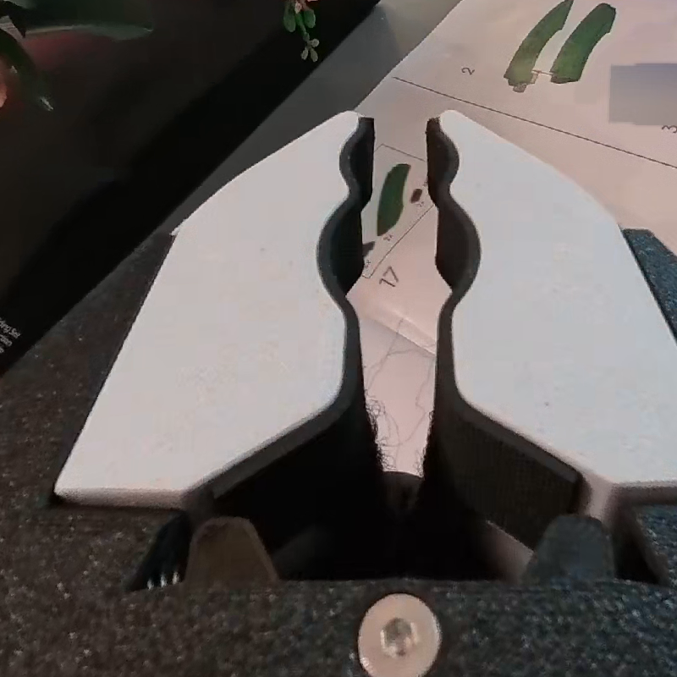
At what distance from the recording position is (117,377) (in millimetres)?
81

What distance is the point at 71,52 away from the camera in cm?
21.9

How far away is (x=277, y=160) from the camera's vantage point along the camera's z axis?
10.9 cm

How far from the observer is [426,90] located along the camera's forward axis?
0.272 m

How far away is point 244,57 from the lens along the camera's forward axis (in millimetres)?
270

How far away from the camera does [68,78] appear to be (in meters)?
0.223
